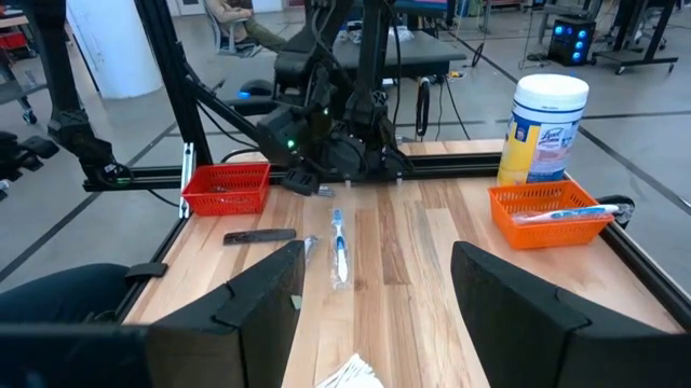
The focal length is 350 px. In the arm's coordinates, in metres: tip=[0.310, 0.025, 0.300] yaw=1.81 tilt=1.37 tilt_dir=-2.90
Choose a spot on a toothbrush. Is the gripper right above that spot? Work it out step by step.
Toothbrush: pixel (341, 265)
Going straight down, the gripper lands: below the image
Offset right in the image: about -0.031 m
Offset up in the image: about 0.316 m
Image right, in the arm's axes = (cos(yaw), sin(yaw)) = (cos(1.81), sin(1.81)) = (-0.237, 0.972)
Image up, in the arm's axes = (-sin(yaw), cos(yaw)) = (-0.972, -0.237)
Move = offset right * image right + offset up * image up = -0.031 * (-0.237, 0.972) + 0.316 * (-0.972, -0.237) = (-0.300, -0.105) m
New position = tip + move = (0.310, 0.025) + (-0.300, -0.105) = (0.010, -0.080) m
Distance to move = sqrt((-0.300)^2 + (-0.105)^2) = 0.318 m
Lined up (within 0.02 m)? 0.318 >= 0.02, so no
